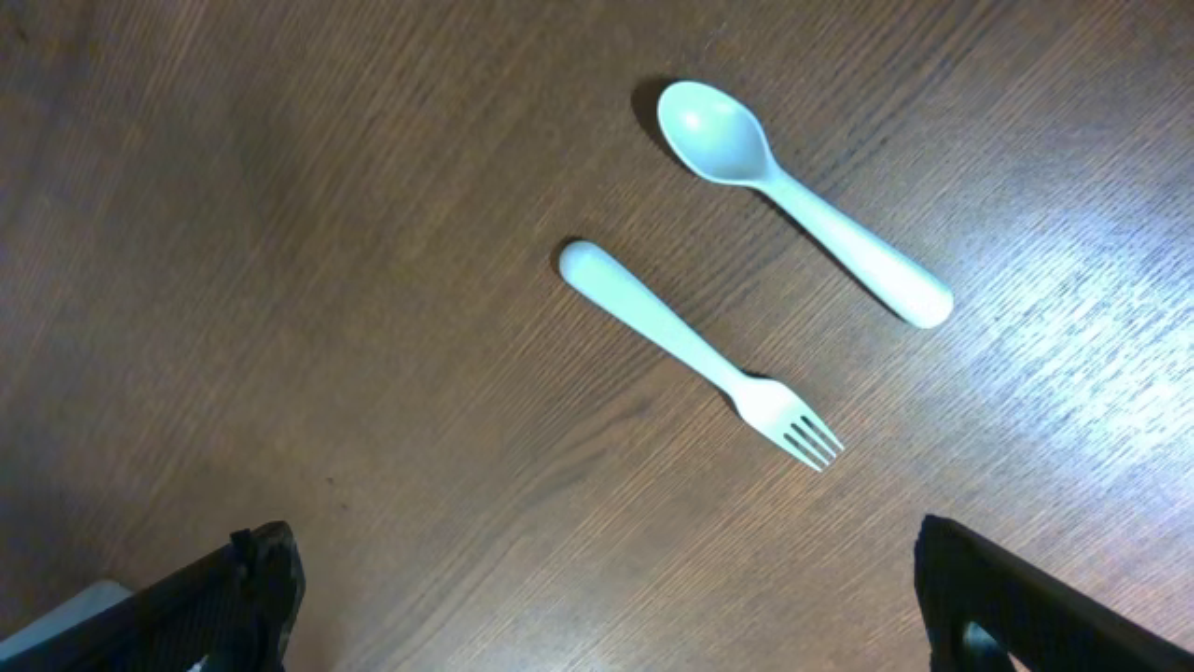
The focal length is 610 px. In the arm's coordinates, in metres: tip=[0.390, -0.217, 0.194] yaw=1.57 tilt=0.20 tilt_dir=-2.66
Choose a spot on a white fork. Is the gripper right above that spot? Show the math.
White fork: pixel (769, 404)
Going straight down, the gripper lands at: (634, 306)
Gap right in the picture ≈ 0.066 m
Gap up in the picture ≈ -0.047 m
Picture right, in the arm's axes = (cos(yaw), sin(yaw)) = (cos(1.57), sin(1.57)) = (0.001, 1.000)
Picture up, in the arm's axes = (-sin(yaw), cos(yaw)) = (-1.000, 0.001)
Move = gap right × picture right + gap up × picture up = 0.066 × (0.001, 1.000) + (-0.047) × (-1.000, 0.001) = (0.047, 0.066) m
Goal = tip + move = (0.390, -0.217) + (0.047, 0.066) = (0.437, -0.151) m
Distance to move = √(0.047² + 0.066²) = 0.081 m
Lined up (within 0.02 m)? 0.081 ≥ 0.02, so no
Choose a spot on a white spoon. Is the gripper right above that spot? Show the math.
White spoon: pixel (711, 127)
Going straight down, the gripper lands at: (634, 306)
Gap right in the picture ≈ 0.032 m
Gap up in the picture ≈ 0.079 m
Picture right, in the arm's axes = (cos(yaw), sin(yaw)) = (cos(1.57), sin(1.57)) = (0.001, 1.000)
Picture up, in the arm's axes = (-sin(yaw), cos(yaw)) = (-1.000, 0.001)
Move = gap right × picture right + gap up × picture up = 0.032 × (0.001, 1.000) + 0.079 × (-1.000, 0.001) = (-0.079, 0.032) m
Goal = tip + move = (0.390, -0.217) + (-0.079, 0.032) = (0.311, -0.185) m
Distance to move = √((-0.079)² + 0.032²) = 0.085 m
Lined up (within 0.02 m)? 0.085 ≥ 0.02, so no
